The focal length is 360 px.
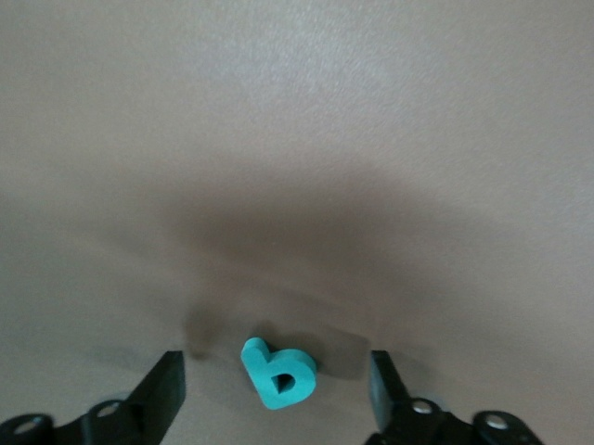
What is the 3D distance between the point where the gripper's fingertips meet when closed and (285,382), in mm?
11

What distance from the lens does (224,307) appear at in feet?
0.486

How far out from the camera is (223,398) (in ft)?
0.523

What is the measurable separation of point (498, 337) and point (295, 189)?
106 millimetres

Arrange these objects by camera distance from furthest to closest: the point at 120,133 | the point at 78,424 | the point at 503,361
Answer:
the point at 503,361 > the point at 120,133 > the point at 78,424

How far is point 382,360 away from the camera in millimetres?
141

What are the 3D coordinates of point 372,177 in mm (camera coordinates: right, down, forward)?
(27, -18, 134)

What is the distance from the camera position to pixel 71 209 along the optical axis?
0.139 metres

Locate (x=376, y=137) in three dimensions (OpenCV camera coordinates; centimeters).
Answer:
(2.8, -3.2, 13.0)

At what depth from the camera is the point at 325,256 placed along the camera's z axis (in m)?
0.142

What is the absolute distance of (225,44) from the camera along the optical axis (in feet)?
0.405

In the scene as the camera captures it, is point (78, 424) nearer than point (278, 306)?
Yes

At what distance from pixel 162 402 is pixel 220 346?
31 millimetres

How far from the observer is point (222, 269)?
5.67 inches

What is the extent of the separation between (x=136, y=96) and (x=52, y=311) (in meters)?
0.097

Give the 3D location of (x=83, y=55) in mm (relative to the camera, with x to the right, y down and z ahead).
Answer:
(-76, -60, 125)

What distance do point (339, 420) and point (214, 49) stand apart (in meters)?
0.161

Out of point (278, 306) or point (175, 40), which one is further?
point (278, 306)

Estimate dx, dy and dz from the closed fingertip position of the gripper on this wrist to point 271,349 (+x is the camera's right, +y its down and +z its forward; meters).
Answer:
(-0.002, -0.009, -0.011)

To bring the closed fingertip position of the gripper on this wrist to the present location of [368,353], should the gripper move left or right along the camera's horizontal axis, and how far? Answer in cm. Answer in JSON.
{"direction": "right", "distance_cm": 3.9}

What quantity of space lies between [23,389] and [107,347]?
0.046 meters

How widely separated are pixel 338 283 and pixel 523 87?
0.098 m

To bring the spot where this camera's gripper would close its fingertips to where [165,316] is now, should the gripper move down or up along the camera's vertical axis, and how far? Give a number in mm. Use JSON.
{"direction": "up", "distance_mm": 25}

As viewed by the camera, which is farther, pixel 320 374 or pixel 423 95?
pixel 320 374

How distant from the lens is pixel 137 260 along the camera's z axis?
0.143 m

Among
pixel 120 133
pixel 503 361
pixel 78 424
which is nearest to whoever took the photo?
pixel 78 424

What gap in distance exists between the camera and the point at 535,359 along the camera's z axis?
0.153 metres
